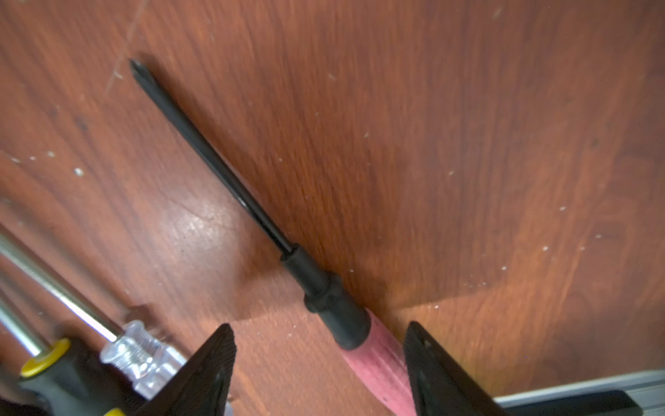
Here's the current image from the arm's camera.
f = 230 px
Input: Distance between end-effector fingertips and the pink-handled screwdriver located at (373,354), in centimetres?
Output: 2.0cm
